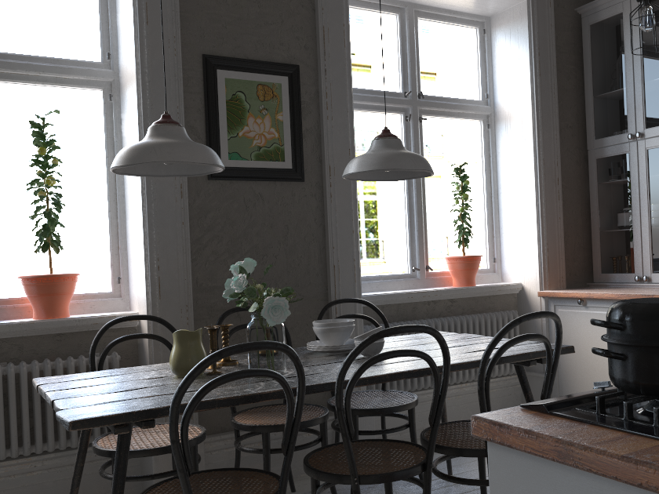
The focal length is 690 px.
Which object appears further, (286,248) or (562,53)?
(562,53)

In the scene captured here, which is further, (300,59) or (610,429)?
(300,59)

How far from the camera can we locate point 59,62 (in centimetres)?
355

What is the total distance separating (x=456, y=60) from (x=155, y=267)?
6.90 m

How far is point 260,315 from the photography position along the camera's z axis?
2.39m

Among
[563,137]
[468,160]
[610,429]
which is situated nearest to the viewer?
[610,429]

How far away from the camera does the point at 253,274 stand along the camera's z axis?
3560 mm

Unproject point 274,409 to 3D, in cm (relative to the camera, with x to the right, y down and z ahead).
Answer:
(-25, 75, 322)

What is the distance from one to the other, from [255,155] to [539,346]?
1.71 meters

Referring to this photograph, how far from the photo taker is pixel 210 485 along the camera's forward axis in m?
2.17

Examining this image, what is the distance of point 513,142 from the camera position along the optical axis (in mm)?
4647

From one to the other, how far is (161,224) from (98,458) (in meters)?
1.15

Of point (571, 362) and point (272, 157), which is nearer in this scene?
point (272, 157)

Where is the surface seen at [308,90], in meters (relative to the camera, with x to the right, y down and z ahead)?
(-0.11, -0.84, 3.74)

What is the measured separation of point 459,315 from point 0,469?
2.63m

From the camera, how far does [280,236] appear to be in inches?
143

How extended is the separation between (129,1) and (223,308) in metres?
1.54

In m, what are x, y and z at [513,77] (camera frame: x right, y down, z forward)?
(1.24, -1.15, 4.63)

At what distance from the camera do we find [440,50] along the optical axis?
9.09m

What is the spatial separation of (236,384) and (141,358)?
4.26 ft

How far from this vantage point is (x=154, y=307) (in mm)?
3303

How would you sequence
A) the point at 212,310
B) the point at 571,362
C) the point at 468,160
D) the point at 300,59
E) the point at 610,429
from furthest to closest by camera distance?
the point at 468,160, the point at 571,362, the point at 300,59, the point at 212,310, the point at 610,429

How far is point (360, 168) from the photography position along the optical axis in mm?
2712
